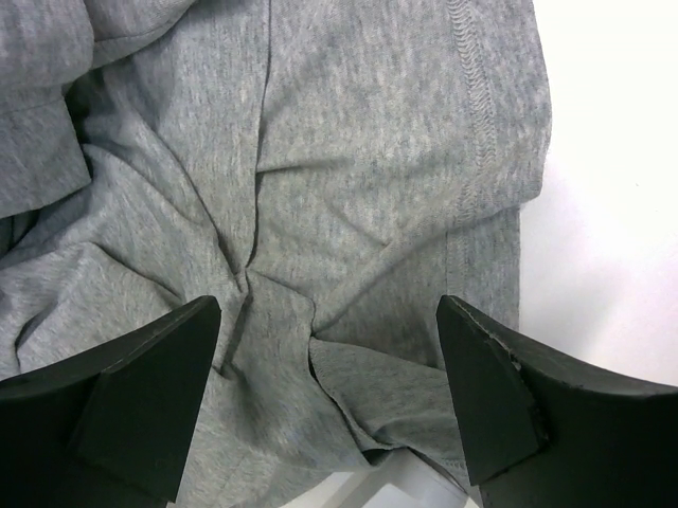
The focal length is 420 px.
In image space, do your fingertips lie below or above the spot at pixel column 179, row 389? Above.
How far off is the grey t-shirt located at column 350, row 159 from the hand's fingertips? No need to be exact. ~52mm.
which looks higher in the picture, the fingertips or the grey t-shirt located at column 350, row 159 The grey t-shirt located at column 350, row 159.
